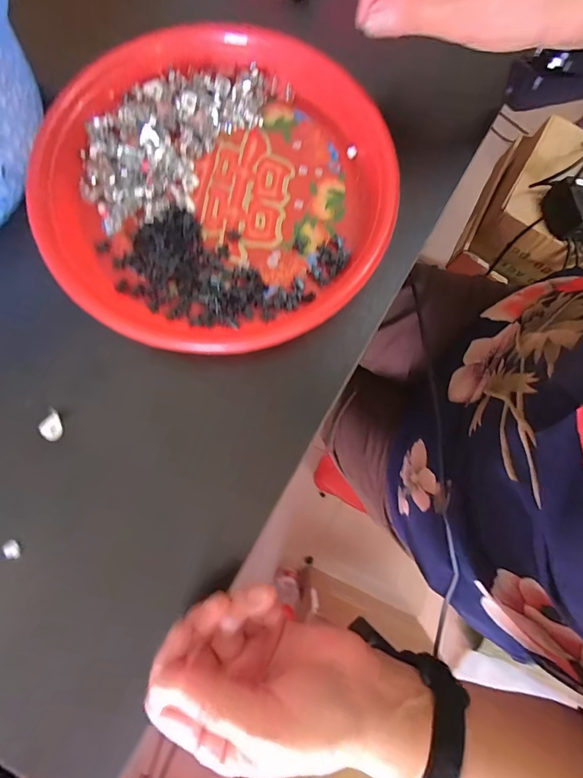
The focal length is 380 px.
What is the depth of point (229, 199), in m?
0.254
